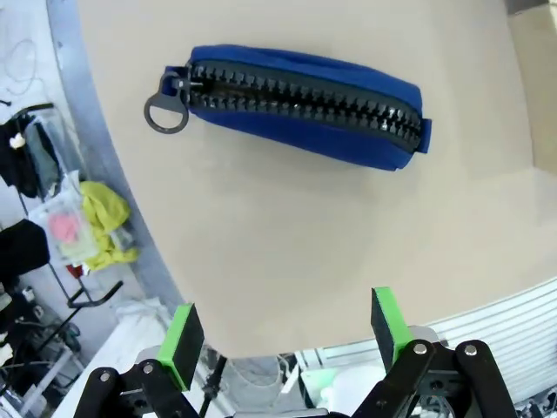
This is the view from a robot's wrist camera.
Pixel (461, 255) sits three hundred forty-five millimetres from the camera.
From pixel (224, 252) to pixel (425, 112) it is two hundred seventy-eight millimetres.
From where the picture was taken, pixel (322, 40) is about two hundred seventy-nine millimetres away.
